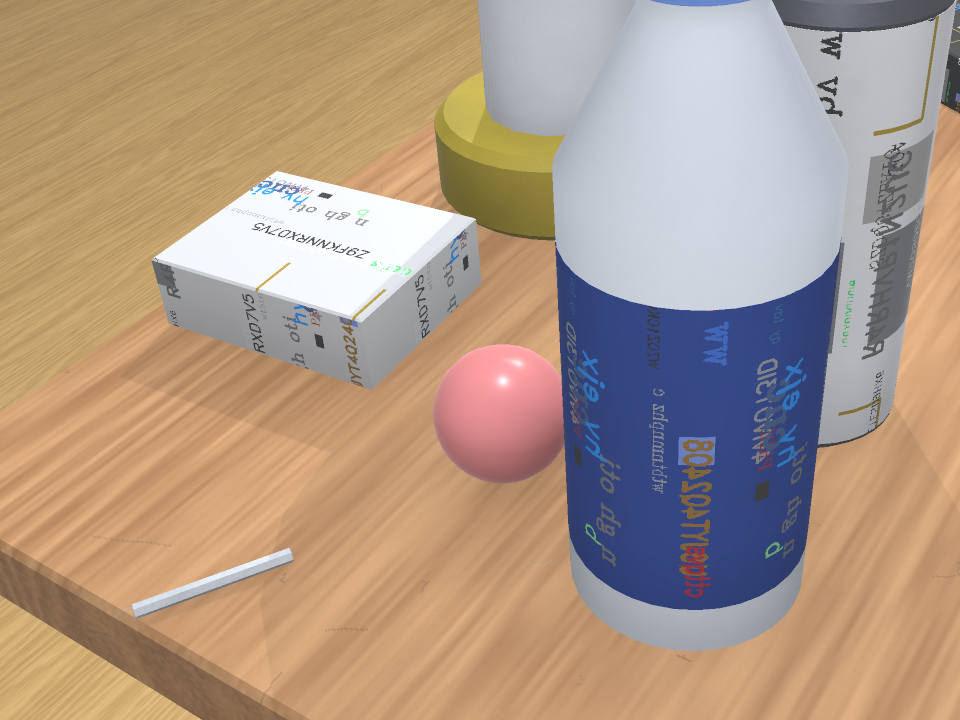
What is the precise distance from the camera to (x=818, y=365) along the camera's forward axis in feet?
0.879

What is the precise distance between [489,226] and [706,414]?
0.223 m

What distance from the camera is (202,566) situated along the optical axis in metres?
0.341

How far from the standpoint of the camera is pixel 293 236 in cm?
42.7

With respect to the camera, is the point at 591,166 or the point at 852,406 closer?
the point at 591,166

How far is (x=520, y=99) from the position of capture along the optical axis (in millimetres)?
455

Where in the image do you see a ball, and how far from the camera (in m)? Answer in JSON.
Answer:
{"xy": [500, 413], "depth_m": 0.334}

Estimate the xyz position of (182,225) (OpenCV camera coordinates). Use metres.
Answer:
(-0.495, -0.224, 2.048)

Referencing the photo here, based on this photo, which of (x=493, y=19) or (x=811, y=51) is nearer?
(x=811, y=51)

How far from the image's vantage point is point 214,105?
2426 mm

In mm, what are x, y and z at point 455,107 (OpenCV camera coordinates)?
(-10, -99, 485)

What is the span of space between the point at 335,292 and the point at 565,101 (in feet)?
0.392

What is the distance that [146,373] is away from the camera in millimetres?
417

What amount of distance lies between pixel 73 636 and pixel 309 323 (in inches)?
4.66

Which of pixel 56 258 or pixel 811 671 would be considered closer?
pixel 811 671

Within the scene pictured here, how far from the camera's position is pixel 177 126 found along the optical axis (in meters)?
2.361

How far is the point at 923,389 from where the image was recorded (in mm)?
379

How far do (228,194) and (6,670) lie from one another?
1.026 metres
